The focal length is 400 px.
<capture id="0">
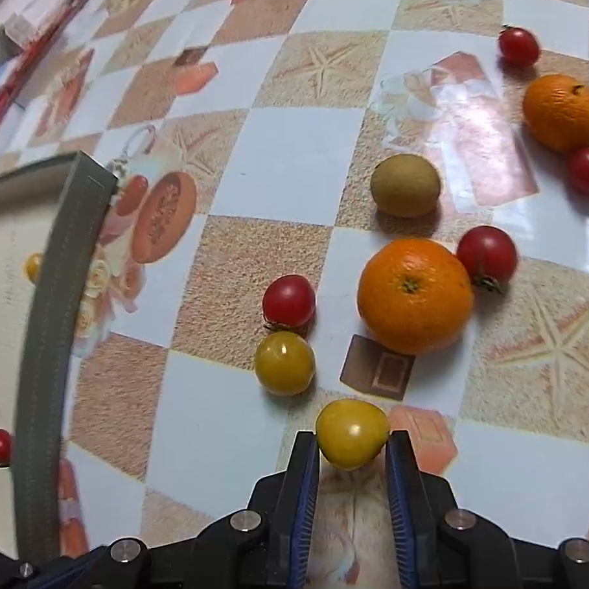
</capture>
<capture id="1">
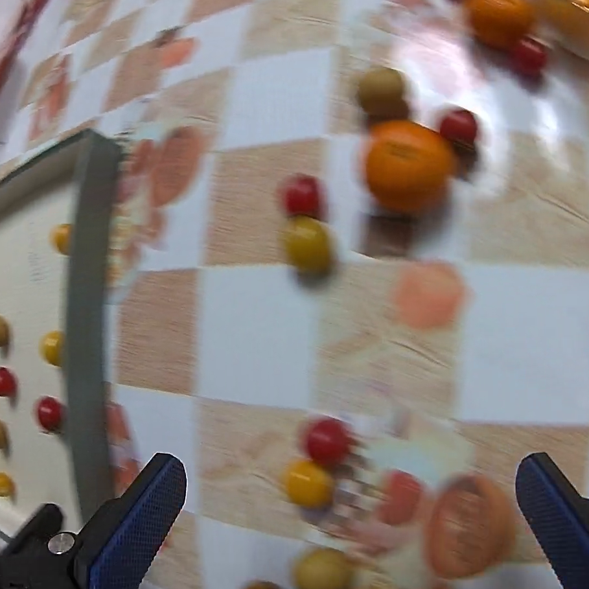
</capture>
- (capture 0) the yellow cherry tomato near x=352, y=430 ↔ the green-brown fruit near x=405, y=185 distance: 8.7 cm
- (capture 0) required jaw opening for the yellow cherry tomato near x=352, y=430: 2.2 cm
